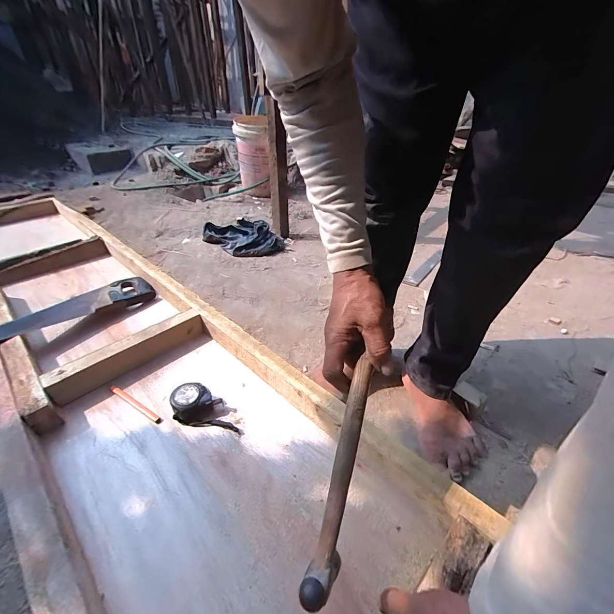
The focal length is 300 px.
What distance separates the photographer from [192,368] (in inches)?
25.62

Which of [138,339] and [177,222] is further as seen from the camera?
[177,222]

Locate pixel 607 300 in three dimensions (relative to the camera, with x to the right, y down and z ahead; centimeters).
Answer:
(98.4, -2.3, 98.6)

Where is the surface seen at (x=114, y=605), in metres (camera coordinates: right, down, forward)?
(-0.213, 0.331, 0.334)

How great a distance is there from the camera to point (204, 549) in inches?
15.07

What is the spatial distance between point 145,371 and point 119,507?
0.249 m

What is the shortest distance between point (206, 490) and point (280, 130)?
115.7 centimetres

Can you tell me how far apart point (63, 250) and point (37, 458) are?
0.785 meters

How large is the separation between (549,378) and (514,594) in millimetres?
645

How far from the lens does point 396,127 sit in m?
0.414

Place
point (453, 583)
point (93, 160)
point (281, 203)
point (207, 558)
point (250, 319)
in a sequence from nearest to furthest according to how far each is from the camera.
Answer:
point (453, 583) < point (207, 558) < point (250, 319) < point (281, 203) < point (93, 160)

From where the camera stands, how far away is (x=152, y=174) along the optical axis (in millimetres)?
2001

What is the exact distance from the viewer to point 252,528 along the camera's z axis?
1.315 ft

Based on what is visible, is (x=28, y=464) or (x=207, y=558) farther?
(x=28, y=464)

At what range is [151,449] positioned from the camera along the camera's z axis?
49.3 centimetres

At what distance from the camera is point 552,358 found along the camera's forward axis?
29.20 inches

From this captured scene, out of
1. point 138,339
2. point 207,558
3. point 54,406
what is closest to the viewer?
point 207,558

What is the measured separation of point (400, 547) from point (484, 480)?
8.37 inches

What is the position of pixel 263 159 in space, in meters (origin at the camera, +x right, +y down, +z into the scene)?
(-0.231, -0.788, 1.608)

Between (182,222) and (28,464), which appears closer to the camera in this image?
(28,464)

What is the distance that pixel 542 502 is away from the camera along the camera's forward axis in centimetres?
19.2

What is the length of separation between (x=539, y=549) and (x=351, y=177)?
0.349 m

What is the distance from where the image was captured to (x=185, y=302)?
0.728 metres
